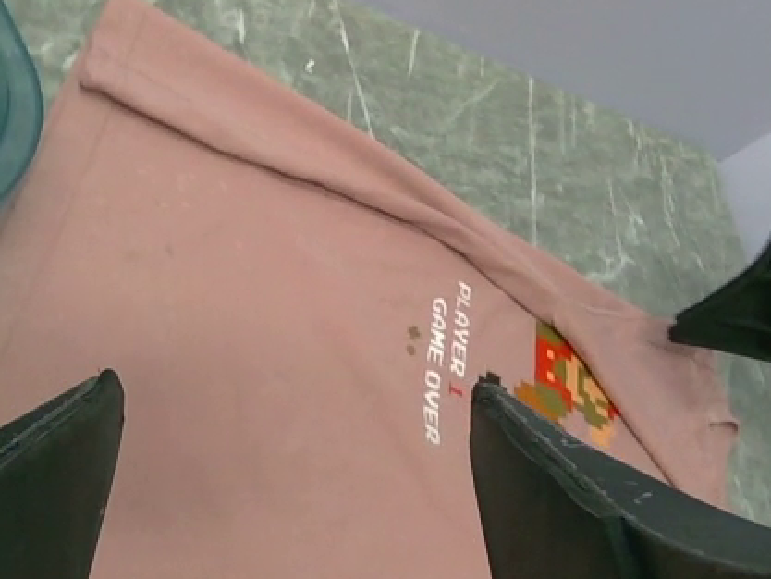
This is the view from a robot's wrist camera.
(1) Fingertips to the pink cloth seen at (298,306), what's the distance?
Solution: about 12.5 in
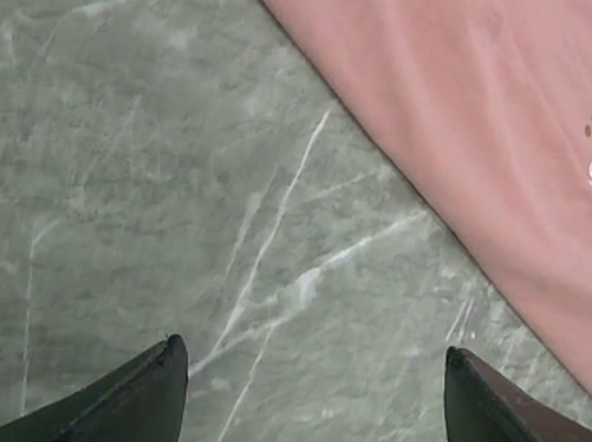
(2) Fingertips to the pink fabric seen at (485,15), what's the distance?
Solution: about 9.7 in
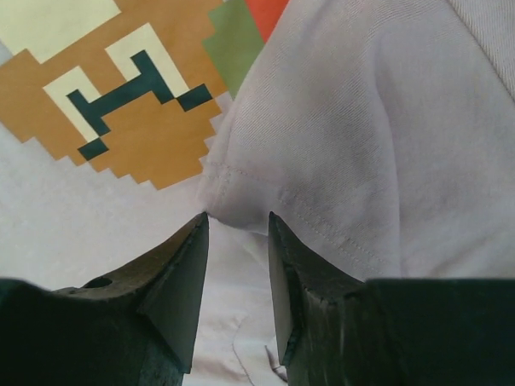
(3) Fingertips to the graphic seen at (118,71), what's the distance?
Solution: about 3.1 in
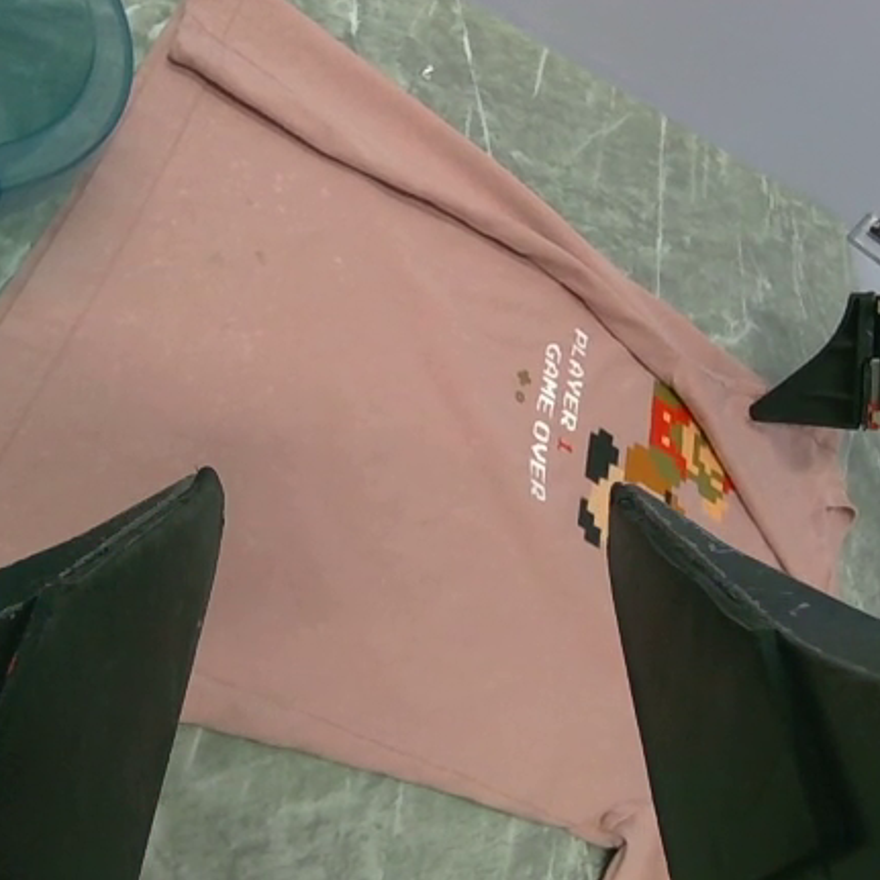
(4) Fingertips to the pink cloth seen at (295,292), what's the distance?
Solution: about 11.5 in
